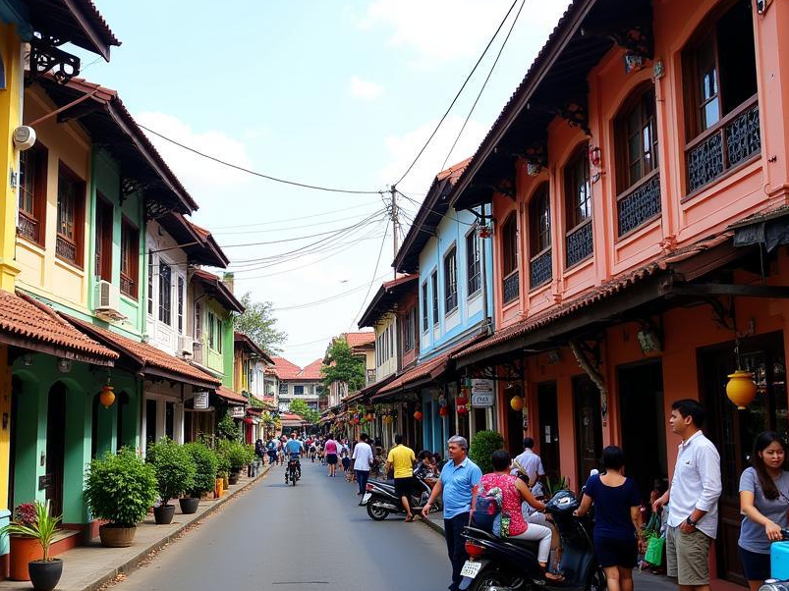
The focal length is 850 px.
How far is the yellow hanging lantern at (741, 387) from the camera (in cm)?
729.7
